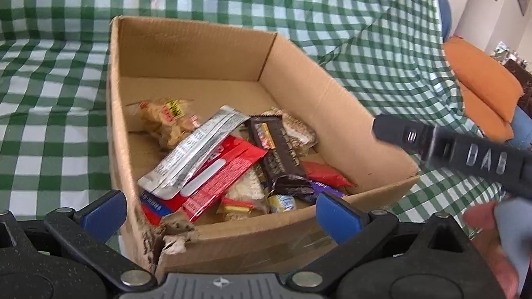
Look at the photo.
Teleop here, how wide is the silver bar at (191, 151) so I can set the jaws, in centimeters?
3 cm
